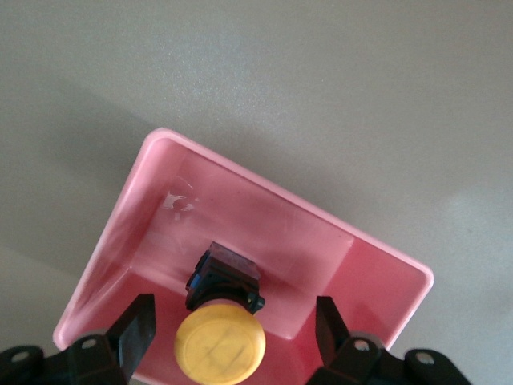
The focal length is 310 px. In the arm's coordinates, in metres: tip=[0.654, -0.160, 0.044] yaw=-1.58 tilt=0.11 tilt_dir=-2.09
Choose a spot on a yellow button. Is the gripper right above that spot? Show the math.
Yellow button: pixel (220, 341)
Where the gripper would land: (238, 306)
Offset right in the picture ≈ -0.009 m
Offset up in the picture ≈ 0.004 m
Picture right, in the arm's axes = (cos(yaw), sin(yaw)) = (cos(-1.58), sin(-1.58)) = (-0.009, -1.000)
Picture up, in the arm's axes = (-sin(yaw), cos(yaw)) = (1.000, -0.009)
Move = offset right × picture right + offset up × picture up = -0.009 × (-0.009, -1.000) + 0.004 × (1.000, -0.009) = (0.004, 0.009) m
New position = tip + move = (0.654, -0.160) + (0.004, 0.009) = (0.658, -0.151) m
Distance to move = √(0.004² + 0.009²) = 0.010 m
Lined up (within 0.02 m)? 0.010 < 0.02, so yes
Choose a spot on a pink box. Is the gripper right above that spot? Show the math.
Pink box: pixel (187, 198)
Where the gripper would land: (238, 306)
Offset right in the picture ≈ -0.028 m
Offset up in the picture ≈ 0.051 m
Picture right, in the arm's axes = (cos(yaw), sin(yaw)) = (cos(-1.58), sin(-1.58)) = (-0.009, -1.000)
Picture up, in the arm's axes = (-sin(yaw), cos(yaw)) = (1.000, -0.009)
Move = offset right × picture right + offset up × picture up = -0.028 × (-0.009, -1.000) + 0.051 × (1.000, -0.009) = (0.051, 0.028) m
New position = tip + move = (0.654, -0.160) + (0.051, 0.028) = (0.705, -0.132) m
Distance to move = √(0.051² + 0.028²) = 0.058 m
Lined up (within 0.02 m)? 0.058 ≥ 0.02, so no
